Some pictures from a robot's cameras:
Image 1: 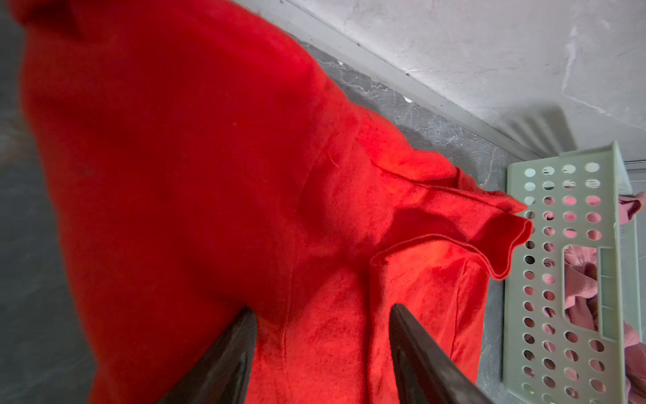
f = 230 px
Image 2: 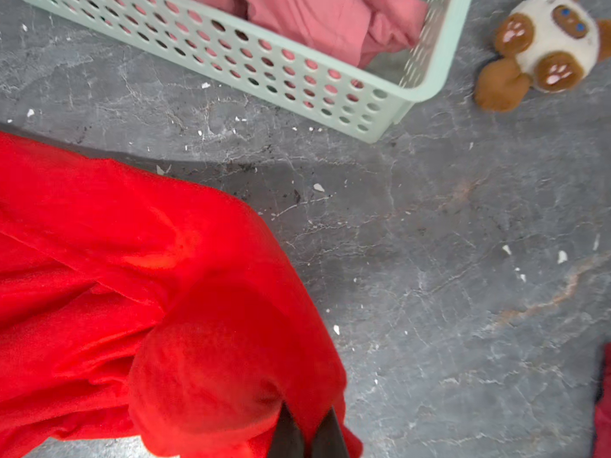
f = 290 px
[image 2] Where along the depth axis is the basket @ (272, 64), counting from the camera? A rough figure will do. 19cm
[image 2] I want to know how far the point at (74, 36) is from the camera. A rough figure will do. 24cm
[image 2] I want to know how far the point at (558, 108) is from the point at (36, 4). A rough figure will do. 44cm
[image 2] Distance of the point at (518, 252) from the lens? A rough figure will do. 23cm
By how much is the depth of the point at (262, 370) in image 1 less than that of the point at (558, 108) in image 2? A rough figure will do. 16cm
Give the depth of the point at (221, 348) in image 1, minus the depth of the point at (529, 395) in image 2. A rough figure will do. -16cm
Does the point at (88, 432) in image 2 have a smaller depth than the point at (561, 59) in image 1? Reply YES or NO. NO
